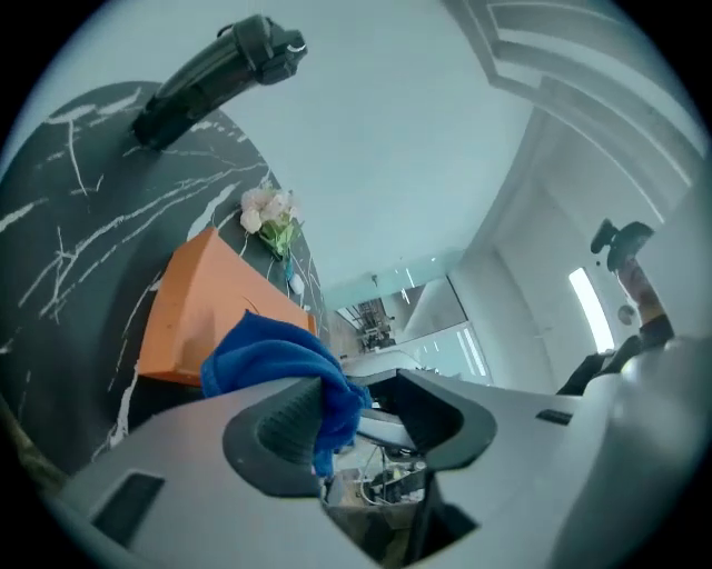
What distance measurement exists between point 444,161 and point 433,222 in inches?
25.65

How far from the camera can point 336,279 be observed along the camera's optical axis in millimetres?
2032

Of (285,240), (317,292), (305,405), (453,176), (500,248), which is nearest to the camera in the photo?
(305,405)

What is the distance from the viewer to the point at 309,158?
799mm

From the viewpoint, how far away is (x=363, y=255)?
1.745m

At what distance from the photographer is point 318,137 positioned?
2.307ft

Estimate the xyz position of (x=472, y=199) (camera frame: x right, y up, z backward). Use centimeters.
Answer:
(112.3, 87.3, -135.6)

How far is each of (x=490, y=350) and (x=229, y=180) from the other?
123.49 inches

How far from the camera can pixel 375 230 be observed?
148.1 centimetres

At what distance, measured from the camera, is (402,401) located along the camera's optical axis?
9.7 centimetres

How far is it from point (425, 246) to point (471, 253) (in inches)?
42.33

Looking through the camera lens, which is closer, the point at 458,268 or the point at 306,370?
the point at 306,370

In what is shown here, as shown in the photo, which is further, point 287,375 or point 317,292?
point 317,292

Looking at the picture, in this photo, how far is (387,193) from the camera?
1164mm

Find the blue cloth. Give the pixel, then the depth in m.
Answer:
(277, 355), 0.093 m

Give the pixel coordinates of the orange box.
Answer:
(195,317)

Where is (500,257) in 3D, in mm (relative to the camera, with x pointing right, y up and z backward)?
(2416, 521, -2340)

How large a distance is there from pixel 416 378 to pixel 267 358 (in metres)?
0.093

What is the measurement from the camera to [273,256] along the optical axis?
390mm
